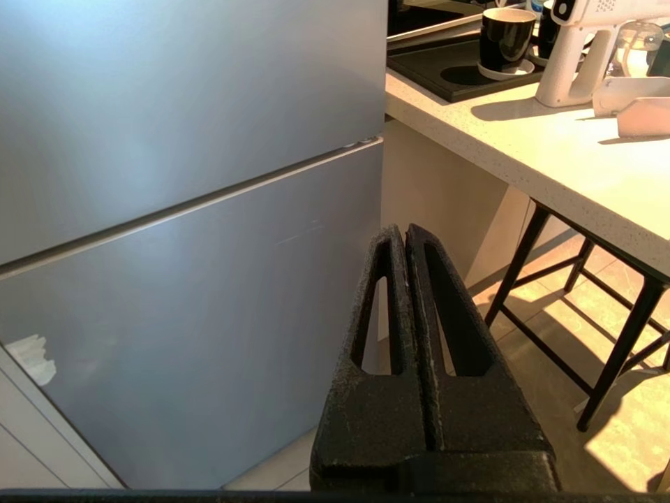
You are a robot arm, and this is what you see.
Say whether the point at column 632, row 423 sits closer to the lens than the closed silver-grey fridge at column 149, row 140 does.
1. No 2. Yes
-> 1.
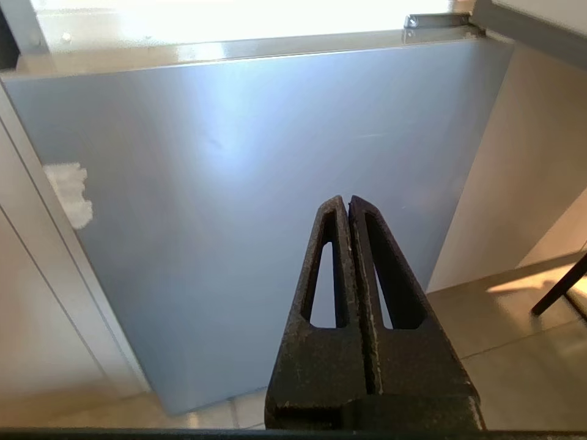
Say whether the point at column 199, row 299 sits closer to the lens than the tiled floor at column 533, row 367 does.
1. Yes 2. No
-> 1.
